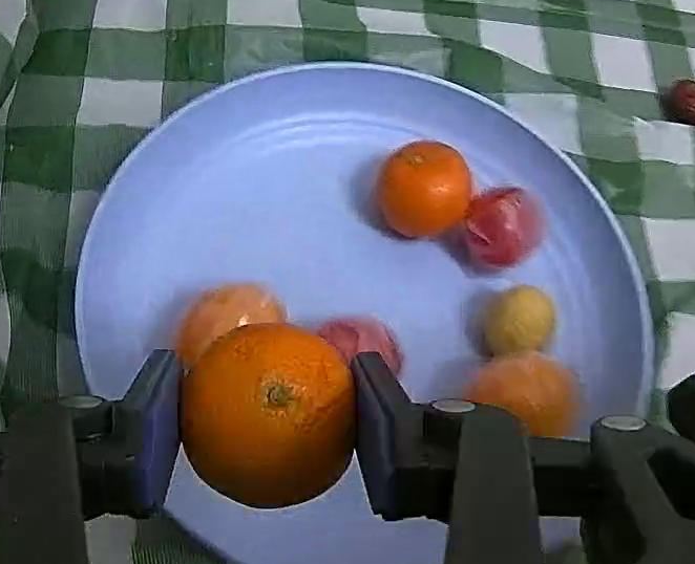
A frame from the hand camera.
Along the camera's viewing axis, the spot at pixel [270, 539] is 22.7 centimeters out.
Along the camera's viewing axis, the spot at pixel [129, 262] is 25.5 centimeters out.
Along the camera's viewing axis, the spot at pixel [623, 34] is 37.4 centimeters out.
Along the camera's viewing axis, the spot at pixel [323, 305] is 27.4 centimeters out.
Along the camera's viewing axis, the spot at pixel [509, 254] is 28.3 centimeters out.
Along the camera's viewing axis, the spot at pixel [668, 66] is 37.0 centimeters out.
